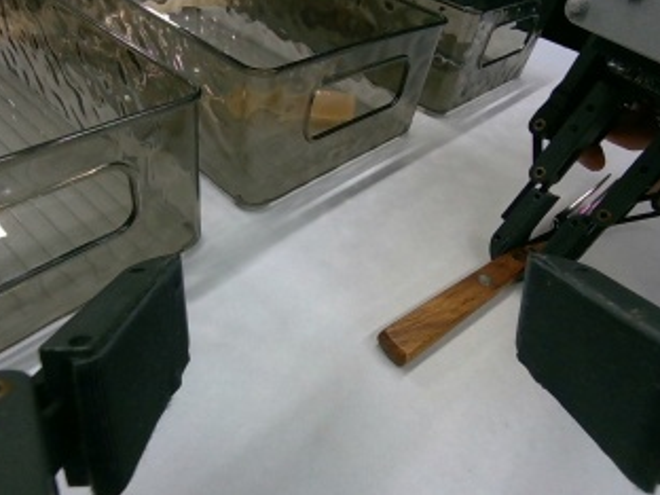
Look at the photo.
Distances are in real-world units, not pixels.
The vector from the point at [633, 257] to the point at [576, 345] has a length of 23 cm.
Relative to the camera, the point at [422, 212] sits at a depth of 26 cm.
In the comparison between the point at [309, 41] and the point at [292, 464], the closer to the camera is the point at [292, 464].
A straight line from the point at [498, 411] to the point at [309, 41] would be 30 cm long.
Of the point at [633, 257] and the point at [576, 345], the more remote from the camera is the point at [633, 257].
In camera coordinates, the point at [441, 362] has a depth of 19 cm.
